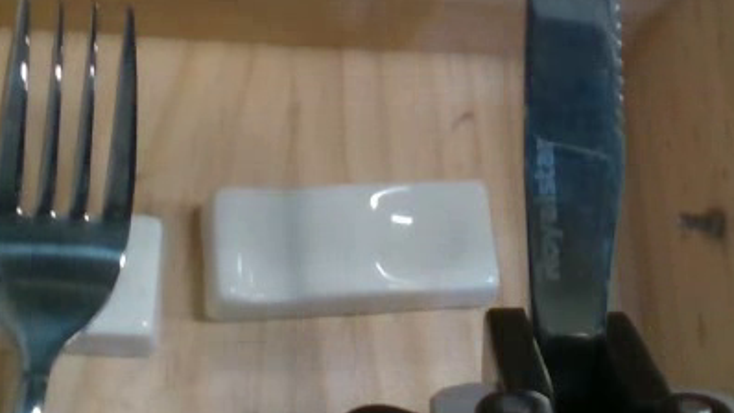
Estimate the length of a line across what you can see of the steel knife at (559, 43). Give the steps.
Physical size ≈ 1.4 cm
Edges: (526, 43), (620, 43)
Size in the image = 620 - 526 = 94 px
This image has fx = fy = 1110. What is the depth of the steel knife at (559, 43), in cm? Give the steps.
Depth = focal length × physical size / size in the image = 1110 × 1.4 / 94 = 16.5 cm
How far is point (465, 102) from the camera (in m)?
0.323
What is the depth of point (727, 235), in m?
0.273
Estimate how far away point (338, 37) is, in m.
0.315
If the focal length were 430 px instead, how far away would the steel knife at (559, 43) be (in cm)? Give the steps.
Depth = focal length × physical size / size in the image = 430 × 1.4 / 94 = 6.4 cm
